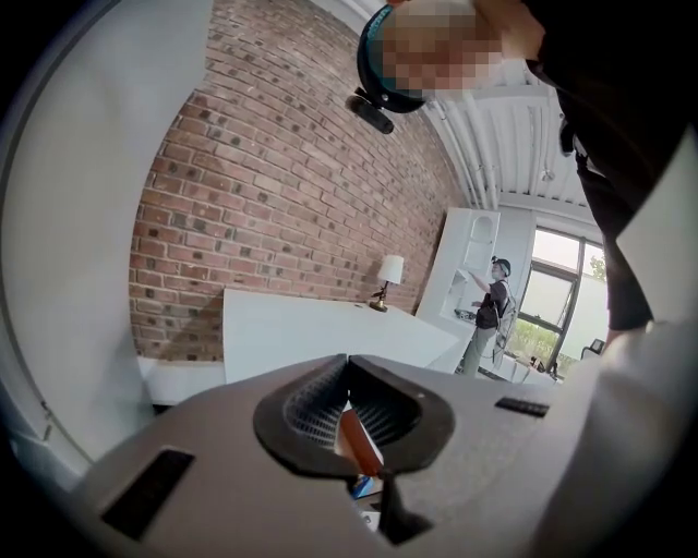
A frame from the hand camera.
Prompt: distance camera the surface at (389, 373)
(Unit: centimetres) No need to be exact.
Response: 8

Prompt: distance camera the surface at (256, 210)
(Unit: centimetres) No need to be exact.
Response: 59

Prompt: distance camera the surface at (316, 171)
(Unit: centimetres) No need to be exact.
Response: 69

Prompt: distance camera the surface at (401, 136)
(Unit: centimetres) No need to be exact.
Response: 96

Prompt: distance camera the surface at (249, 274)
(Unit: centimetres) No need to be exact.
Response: 65

